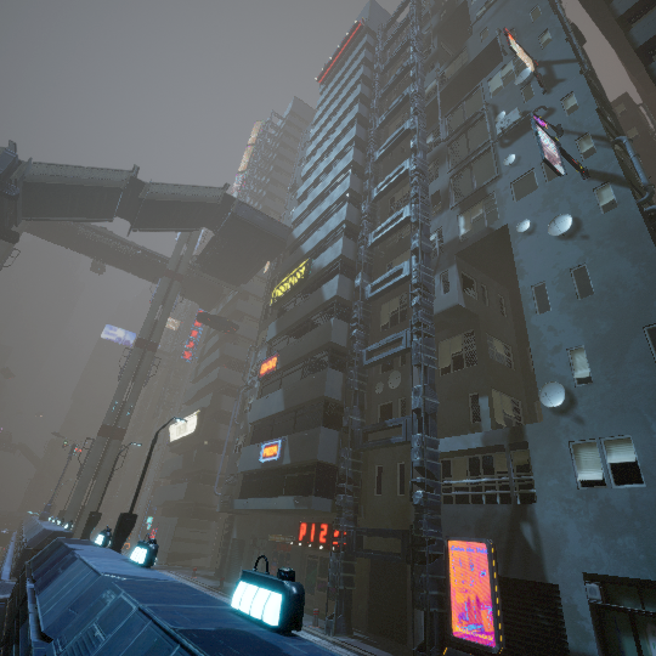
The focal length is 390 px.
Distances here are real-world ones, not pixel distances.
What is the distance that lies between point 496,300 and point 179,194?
24883 millimetres

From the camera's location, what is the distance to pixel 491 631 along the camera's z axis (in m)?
12.6

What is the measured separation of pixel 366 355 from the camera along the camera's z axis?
64.4ft

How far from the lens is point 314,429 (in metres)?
19.2

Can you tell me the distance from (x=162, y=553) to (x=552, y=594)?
35647 millimetres

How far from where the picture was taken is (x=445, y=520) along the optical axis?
15.0 m

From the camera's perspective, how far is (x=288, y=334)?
26882 mm

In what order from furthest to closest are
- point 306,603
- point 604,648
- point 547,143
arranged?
point 306,603 → point 547,143 → point 604,648

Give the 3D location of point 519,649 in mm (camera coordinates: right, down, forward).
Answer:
(5509, 9177, 11778)

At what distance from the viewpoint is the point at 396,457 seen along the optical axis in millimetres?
18204

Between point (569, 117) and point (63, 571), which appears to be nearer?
point (63, 571)

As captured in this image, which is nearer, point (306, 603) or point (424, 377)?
point (424, 377)

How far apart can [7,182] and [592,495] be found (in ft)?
108

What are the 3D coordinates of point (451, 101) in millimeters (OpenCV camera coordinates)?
(8994, -16584, 27229)

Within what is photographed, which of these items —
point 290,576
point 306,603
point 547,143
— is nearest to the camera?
point 290,576

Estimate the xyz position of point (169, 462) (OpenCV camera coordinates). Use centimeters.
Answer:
(-1852, 1548, 4672)

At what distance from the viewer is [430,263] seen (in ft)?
62.0

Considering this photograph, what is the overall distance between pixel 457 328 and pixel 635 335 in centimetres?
855

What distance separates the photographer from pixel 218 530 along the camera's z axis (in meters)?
38.6

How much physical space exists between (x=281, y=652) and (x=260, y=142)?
239ft

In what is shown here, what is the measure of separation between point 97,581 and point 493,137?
2347 cm

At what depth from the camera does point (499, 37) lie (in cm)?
2218

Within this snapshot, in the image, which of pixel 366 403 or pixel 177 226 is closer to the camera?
pixel 366 403
